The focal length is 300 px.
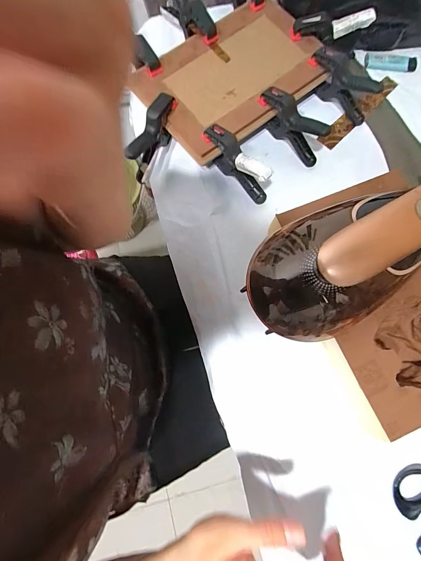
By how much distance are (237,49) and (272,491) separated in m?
0.575

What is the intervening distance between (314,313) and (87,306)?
19.4cm

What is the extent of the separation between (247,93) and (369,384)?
38.6 cm

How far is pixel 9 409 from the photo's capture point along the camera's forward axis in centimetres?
17.9

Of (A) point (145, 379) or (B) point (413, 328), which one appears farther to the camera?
(A) point (145, 379)

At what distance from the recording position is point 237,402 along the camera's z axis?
387 mm

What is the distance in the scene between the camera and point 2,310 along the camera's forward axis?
189 mm

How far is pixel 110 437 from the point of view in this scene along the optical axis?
0.833ft

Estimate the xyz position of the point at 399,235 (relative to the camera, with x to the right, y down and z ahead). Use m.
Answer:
(0.118, -0.028, 0.187)

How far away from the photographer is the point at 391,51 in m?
0.464

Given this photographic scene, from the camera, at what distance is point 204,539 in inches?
10.09

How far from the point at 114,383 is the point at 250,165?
29.2 cm

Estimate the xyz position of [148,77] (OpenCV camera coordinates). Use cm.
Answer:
(-8.5, -28.0, 41.2)

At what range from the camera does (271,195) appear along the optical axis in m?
0.410

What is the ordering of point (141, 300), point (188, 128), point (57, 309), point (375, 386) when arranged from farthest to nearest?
point (141, 300) > point (188, 128) > point (375, 386) > point (57, 309)

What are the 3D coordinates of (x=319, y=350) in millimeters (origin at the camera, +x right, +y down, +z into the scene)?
(129, 84, 356)

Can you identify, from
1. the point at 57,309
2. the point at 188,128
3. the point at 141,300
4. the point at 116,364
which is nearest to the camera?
the point at 57,309

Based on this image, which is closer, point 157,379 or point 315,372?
point 315,372

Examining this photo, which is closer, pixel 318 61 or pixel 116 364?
pixel 116 364

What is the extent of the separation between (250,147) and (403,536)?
1.648 ft

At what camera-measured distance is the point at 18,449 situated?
178 mm

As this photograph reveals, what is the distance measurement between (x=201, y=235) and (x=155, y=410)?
251mm

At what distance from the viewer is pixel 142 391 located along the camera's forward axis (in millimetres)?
407
